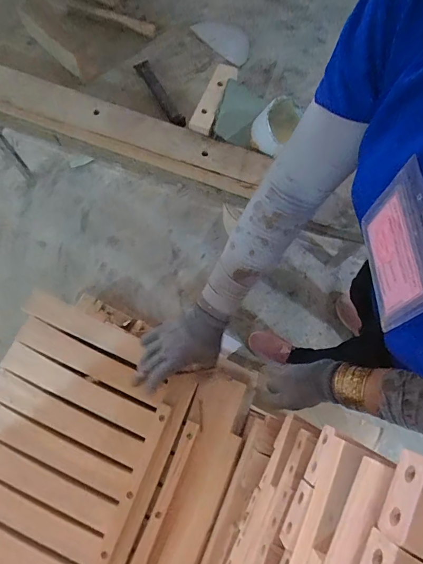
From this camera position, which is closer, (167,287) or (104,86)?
(104,86)

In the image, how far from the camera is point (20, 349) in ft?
2.02

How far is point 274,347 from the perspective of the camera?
125.6 cm

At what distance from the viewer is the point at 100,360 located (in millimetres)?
626

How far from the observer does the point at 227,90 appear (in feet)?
1.84

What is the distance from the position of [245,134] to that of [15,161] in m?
1.11

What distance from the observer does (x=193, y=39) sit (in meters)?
0.66

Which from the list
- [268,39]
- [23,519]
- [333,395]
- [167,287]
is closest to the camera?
[333,395]

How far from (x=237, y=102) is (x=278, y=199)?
0.816ft

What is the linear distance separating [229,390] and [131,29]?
0.61 meters

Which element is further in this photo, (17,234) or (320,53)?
(17,234)

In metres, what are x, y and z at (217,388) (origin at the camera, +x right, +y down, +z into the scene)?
(0.009, 0.166, 0.565)

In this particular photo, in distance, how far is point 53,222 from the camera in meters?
1.39

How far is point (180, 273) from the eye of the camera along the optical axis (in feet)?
4.35

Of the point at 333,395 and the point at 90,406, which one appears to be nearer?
the point at 333,395

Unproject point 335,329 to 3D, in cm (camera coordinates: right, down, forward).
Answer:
(44.9, 17.2, 131.9)

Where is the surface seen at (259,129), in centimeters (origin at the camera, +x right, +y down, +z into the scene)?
(7.2, -23.0, 54.8)

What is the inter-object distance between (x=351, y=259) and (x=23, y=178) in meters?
1.29

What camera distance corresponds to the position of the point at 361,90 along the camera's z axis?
290mm

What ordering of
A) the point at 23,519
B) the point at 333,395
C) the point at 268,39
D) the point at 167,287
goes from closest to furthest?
the point at 333,395, the point at 23,519, the point at 268,39, the point at 167,287

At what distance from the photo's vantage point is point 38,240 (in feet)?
4.51

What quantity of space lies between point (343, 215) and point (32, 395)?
0.57 metres

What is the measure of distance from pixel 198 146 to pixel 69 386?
0.43 m
